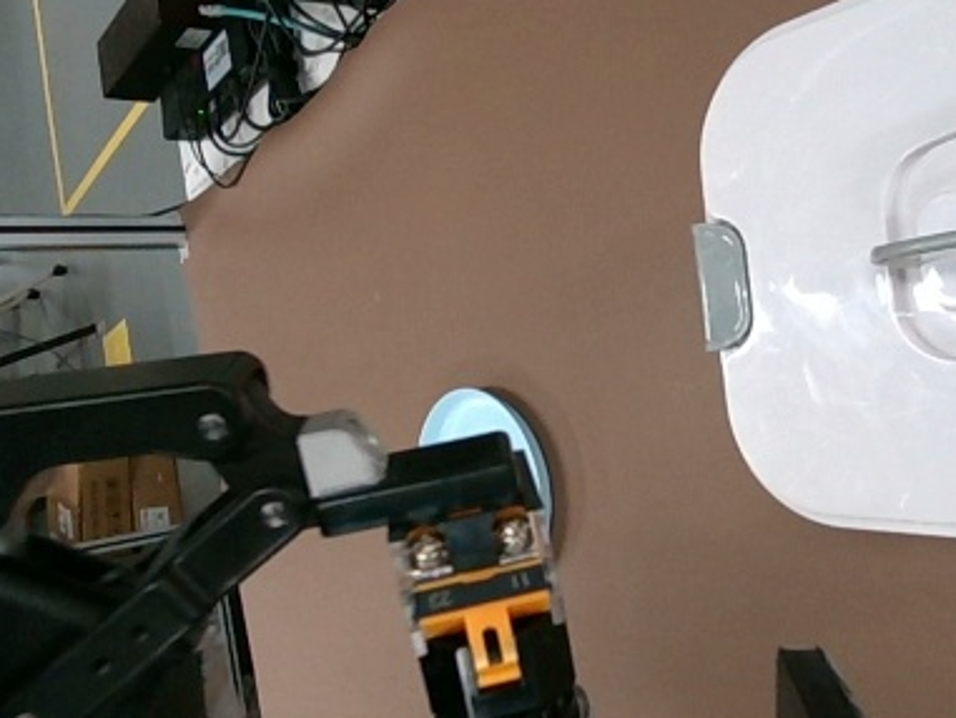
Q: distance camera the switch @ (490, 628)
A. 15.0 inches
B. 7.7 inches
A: B
